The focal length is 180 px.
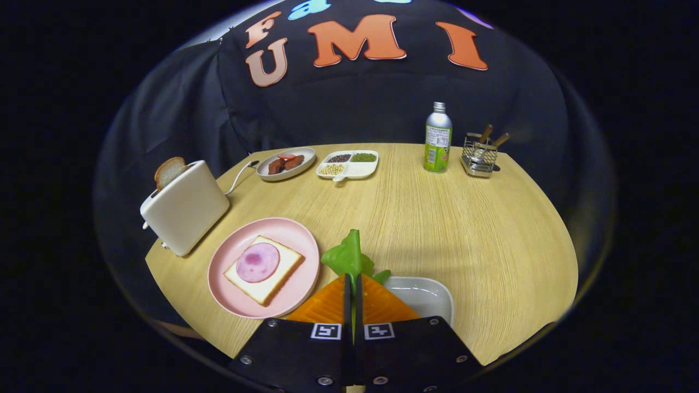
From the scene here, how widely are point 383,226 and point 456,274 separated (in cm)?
14.8

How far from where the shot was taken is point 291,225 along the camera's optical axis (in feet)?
0.927

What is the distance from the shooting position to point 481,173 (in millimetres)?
347

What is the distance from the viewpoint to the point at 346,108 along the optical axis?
2.104 feet

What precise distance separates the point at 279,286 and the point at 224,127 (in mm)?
1161

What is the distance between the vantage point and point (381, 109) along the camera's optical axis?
598mm

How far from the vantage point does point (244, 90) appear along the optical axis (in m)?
0.691

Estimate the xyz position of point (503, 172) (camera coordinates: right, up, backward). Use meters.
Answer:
(0.407, 0.097, -0.360)

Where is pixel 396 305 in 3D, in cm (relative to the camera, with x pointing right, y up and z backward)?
(2.5, -7.0, -9.0)

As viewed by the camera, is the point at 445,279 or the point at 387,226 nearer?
the point at 445,279

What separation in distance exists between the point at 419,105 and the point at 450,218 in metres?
0.515

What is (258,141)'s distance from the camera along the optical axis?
0.964 metres

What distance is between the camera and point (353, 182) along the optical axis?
41.4 cm

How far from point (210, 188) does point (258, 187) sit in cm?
16.3

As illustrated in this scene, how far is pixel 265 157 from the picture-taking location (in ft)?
2.249

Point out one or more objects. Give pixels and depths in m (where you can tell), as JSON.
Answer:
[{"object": "white toaster", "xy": [185, 210]}, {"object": "wire utensil holder", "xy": [480, 153]}, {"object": "pink plate", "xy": [297, 237], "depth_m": 0.274}, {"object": "white tray", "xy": [431, 297], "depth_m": 0.173}, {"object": "green bottle", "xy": [438, 139], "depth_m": 0.338}, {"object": "leafy greens", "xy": [347, 255]}]

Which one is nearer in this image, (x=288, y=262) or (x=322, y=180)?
(x=288, y=262)

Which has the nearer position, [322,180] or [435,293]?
[435,293]
